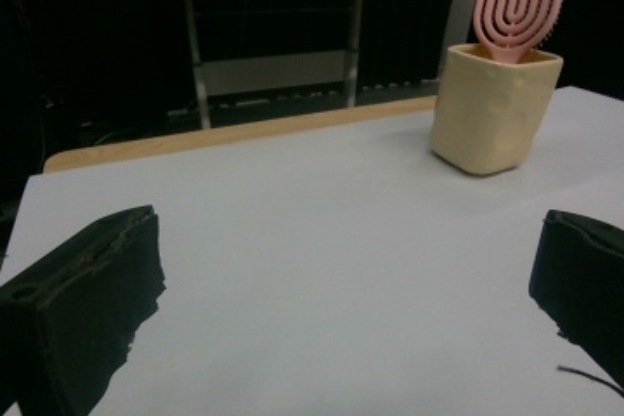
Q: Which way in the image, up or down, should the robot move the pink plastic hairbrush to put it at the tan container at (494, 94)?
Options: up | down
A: down
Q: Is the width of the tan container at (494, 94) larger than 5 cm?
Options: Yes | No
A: Yes
